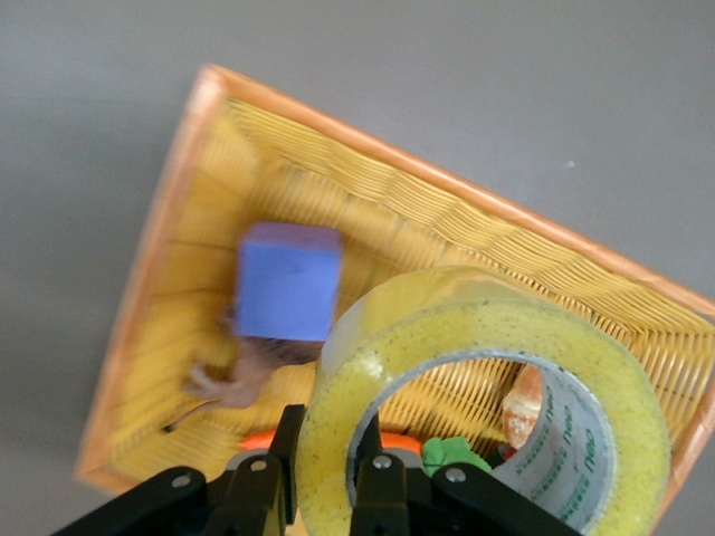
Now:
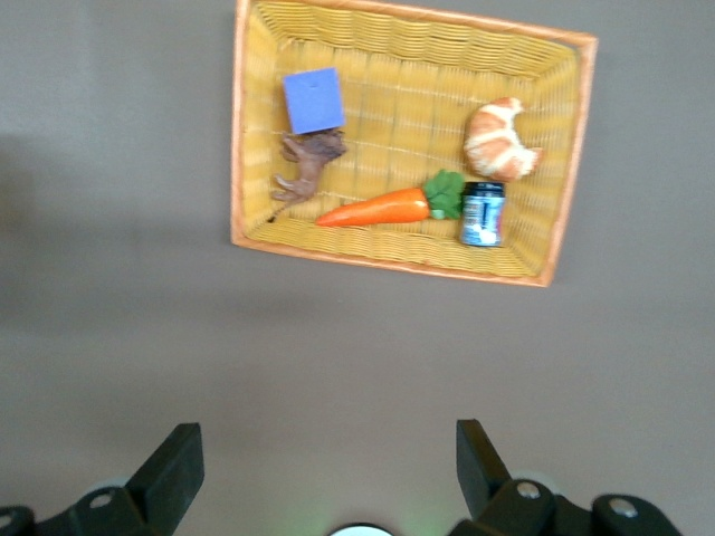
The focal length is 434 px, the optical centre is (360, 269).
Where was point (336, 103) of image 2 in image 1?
[324, 304]
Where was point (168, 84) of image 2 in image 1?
[59, 160]
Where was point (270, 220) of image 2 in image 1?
[166, 428]
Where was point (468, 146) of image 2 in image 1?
[511, 409]
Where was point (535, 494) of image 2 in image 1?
on the gripper
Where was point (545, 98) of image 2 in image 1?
[642, 367]
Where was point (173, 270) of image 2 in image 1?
out of view
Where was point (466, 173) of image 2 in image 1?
[490, 427]
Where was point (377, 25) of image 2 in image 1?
[430, 198]
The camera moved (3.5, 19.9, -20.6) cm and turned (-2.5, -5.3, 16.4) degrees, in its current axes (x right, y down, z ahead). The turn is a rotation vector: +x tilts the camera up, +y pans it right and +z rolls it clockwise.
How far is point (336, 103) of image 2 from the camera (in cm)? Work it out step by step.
In image 1: (324, 304)
Lens distortion: small
Without the rotation = (324, 304) rotated by (2.5, 5.3, -16.4) degrees = (372, 288)
Shift in y = 288 - 103 = 185 px
Pixels from centre = 288 - 269 = 19 px
Depth = (focal length × move down - pixels from centre × move ahead) / shift = (434 × 19.9 - 19 × (-20.6)) / 185 = (8636.6 - (-391.4)) / 185 = 9028 / 185 = 48.8 cm
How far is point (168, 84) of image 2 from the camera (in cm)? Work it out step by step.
In image 1: (59, 160)
Lens distortion: small
Without the rotation = (59, 160) rotated by (2.5, 5.3, -16.4) degrees = (93, 227)
Shift in y = 227 - 84 = 143 px
Pixels from centre = 227 - 269 = -42 px
Depth = (focal length × move down - pixels from centre × move ahead) / shift = (434 × 19.9 - (-42) × (-20.6)) / 143 = (8636.6 - 865.2) / 143 = 7771.4 / 143 = 54.3 cm
